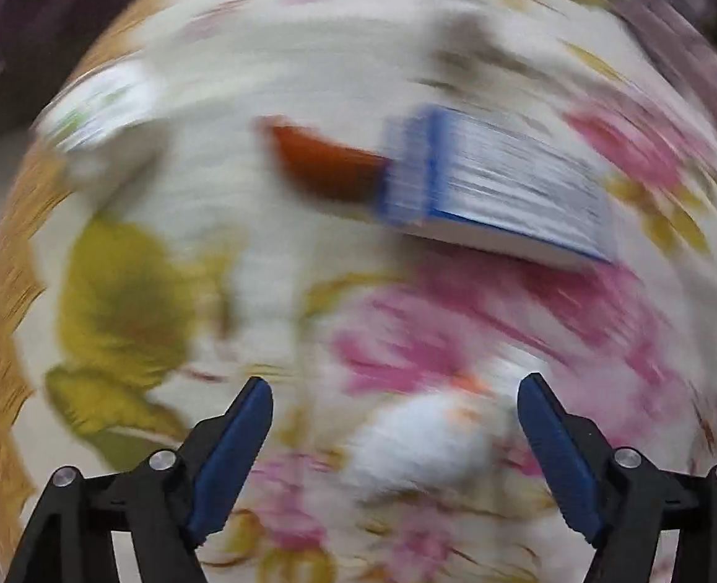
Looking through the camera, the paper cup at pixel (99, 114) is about 15.8 centimeters away.
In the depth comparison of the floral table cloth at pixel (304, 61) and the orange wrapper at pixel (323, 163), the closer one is the orange wrapper.
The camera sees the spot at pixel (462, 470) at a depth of 12.4 centimeters.
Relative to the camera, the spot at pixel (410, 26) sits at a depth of 19.4 centimeters.
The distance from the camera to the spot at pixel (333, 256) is 16.9 centimeters.
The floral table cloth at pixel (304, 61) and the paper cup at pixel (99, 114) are 12.4 centimeters apart.
